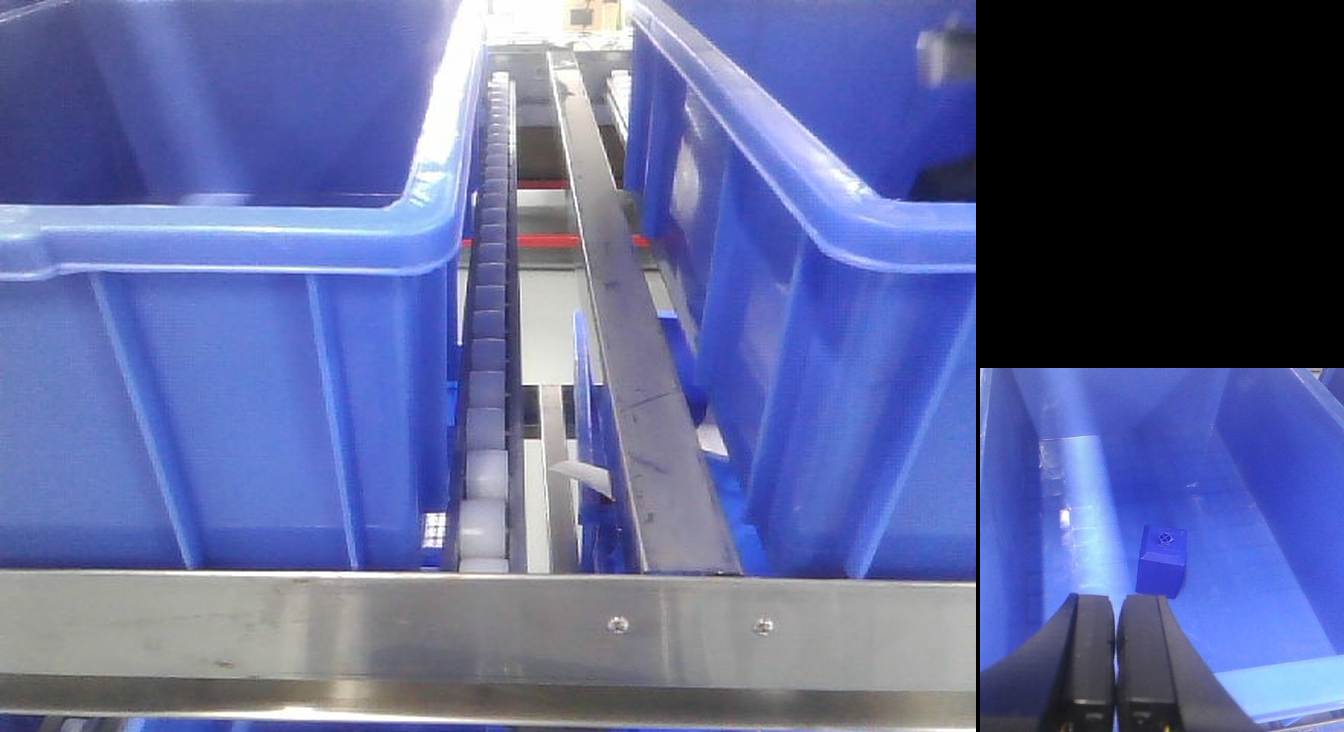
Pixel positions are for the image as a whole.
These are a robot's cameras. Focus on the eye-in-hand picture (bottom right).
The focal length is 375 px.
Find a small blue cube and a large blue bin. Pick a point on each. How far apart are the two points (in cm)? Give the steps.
Small blue cube: at (1161, 561), depth: about 35.6 cm
Large blue bin: at (993, 519), depth: about 31.8 cm
Gap in the image plane: about 15.2 cm
Depth gap = 35.6 - 31.8 = 3.8 cm
Straight-line distance = sqrt(gap in the image plane^2 + depth gap^2) = sqrt(15.2^2 + 3.8^2) = 15.7 cm
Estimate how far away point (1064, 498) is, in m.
0.51
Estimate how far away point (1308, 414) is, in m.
0.38
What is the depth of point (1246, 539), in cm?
46.0
